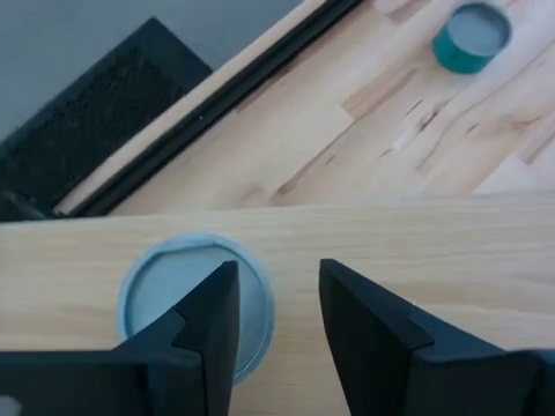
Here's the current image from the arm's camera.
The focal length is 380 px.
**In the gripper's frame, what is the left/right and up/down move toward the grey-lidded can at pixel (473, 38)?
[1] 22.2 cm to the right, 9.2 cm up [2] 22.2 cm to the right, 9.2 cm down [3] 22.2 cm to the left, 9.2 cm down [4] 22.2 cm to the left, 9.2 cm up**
1

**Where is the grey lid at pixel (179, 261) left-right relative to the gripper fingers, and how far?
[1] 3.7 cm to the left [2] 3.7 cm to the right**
1

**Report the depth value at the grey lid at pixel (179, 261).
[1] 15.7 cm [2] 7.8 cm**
1

